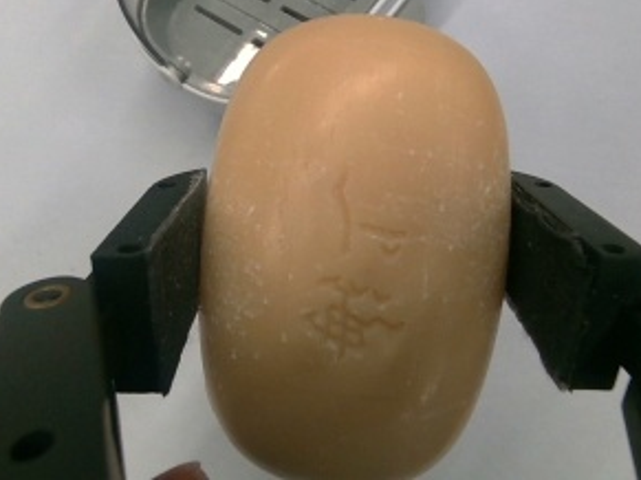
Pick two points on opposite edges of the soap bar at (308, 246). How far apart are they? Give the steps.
Physical size: about 5.6 cm
Edge pixels: (203, 241), (504, 256)
Apparent size = sqrt((504 - 203)^2 + (256 - 241)^2) = 301 px
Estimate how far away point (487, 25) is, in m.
0.214
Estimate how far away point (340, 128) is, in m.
0.080
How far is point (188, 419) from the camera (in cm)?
19.1
